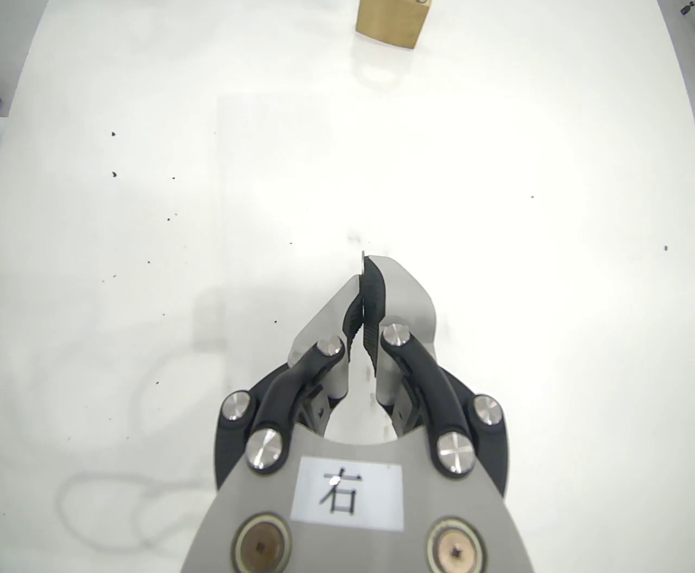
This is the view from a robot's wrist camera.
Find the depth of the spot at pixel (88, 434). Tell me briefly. The distance between the lens and the spot at pixel (88, 434) is 0.136 m.
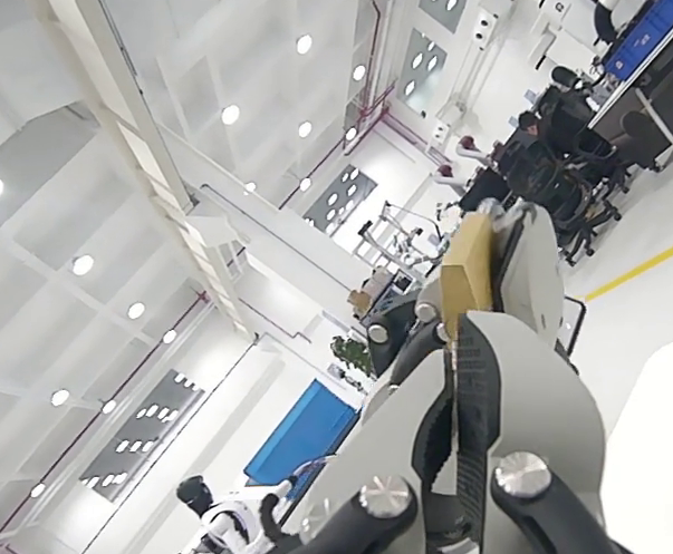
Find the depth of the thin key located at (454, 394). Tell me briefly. The distance between the lens and the thin key located at (454, 394) is 0.129 m.
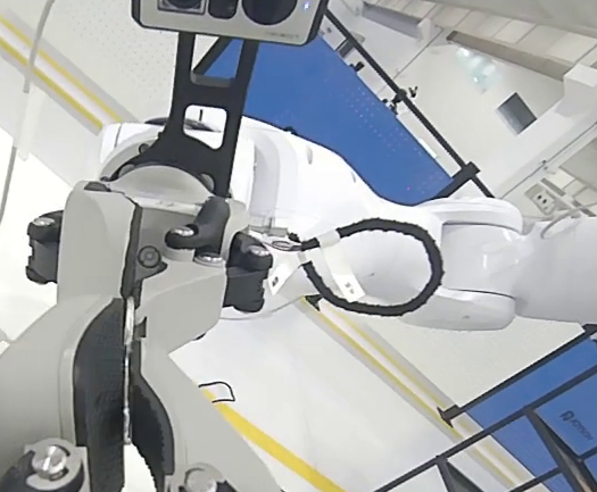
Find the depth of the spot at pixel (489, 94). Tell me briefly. The distance between the lens and the spot at pixel (489, 94) is 6.235 m.
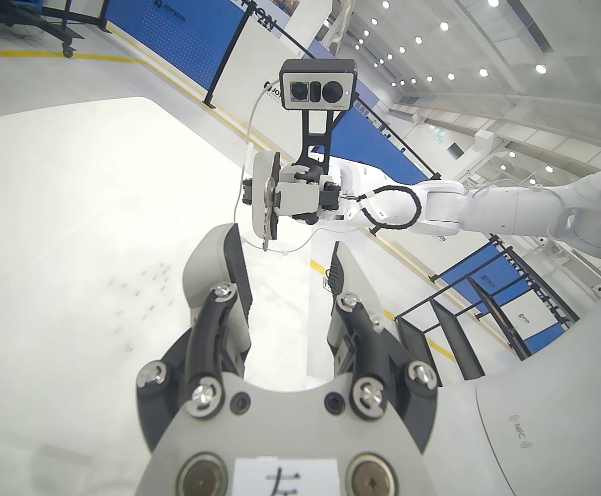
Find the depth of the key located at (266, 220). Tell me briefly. The distance between the lens and the key located at (266, 220) is 0.147 m.
